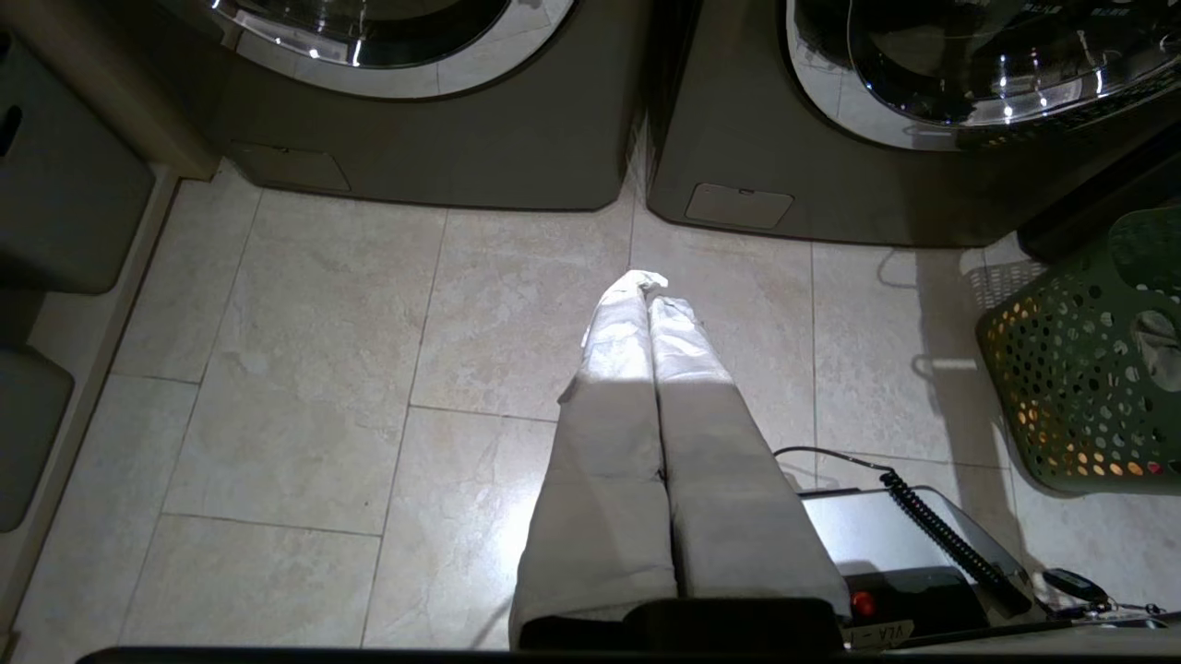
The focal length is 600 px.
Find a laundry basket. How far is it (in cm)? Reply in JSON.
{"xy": [1076, 339], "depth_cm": 86.4}
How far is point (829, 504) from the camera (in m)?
0.721
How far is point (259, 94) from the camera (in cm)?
85.7
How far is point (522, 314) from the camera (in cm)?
106.7
